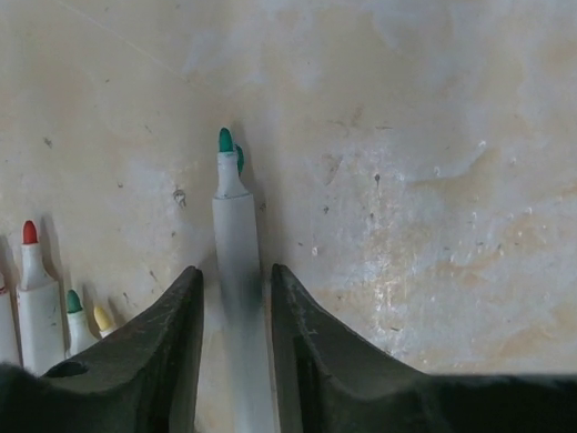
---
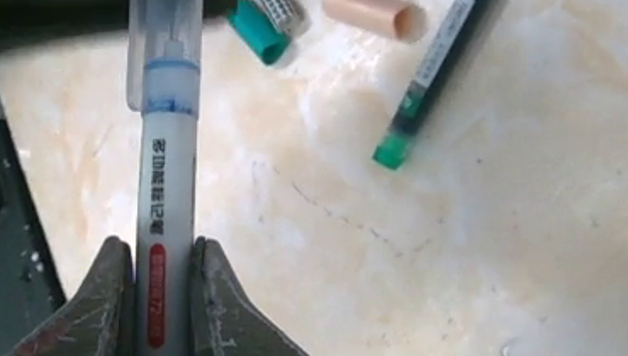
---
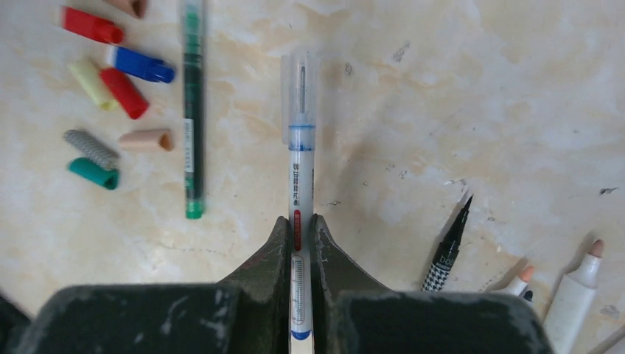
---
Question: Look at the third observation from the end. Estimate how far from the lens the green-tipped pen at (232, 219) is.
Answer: approximately 14.4 centimetres

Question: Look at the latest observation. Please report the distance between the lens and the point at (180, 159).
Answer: approximately 19.1 centimetres

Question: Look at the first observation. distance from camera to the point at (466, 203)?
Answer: approximately 15.1 centimetres

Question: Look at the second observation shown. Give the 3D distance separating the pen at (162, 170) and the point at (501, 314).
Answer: approximately 13.2 centimetres

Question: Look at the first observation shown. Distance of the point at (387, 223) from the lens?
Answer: approximately 15.1 centimetres

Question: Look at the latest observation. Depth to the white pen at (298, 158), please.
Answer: approximately 13.3 centimetres

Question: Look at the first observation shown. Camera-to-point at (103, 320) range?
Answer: approximately 14.7 centimetres

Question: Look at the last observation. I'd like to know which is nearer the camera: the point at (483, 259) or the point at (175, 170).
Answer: the point at (483, 259)

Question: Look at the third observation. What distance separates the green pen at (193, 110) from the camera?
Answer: approximately 17.4 centimetres

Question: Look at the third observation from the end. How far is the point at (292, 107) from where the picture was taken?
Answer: approximately 14.4 centimetres

